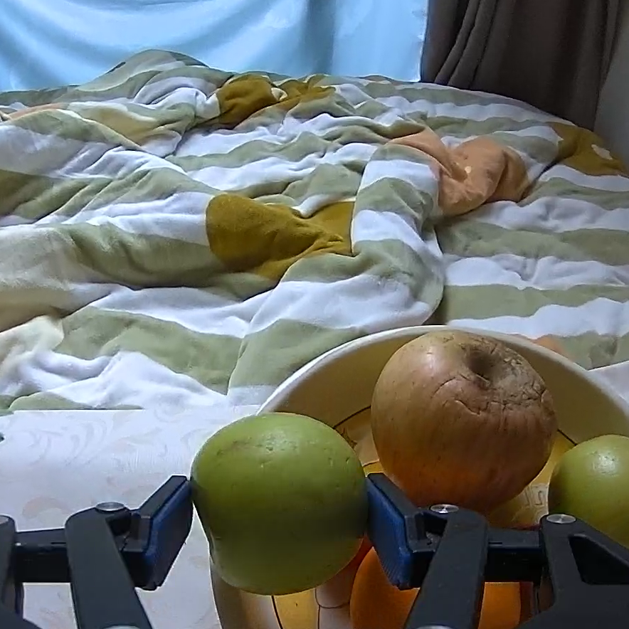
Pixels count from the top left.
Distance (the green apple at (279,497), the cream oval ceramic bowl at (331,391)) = 10.3 centimetres
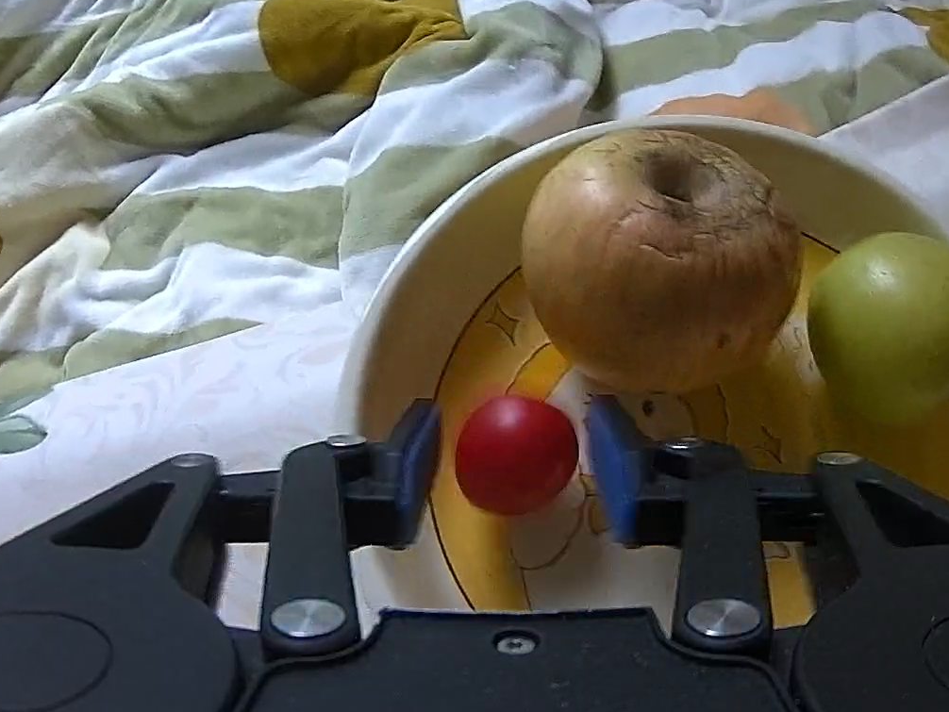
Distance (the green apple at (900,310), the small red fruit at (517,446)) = 10.0 centimetres
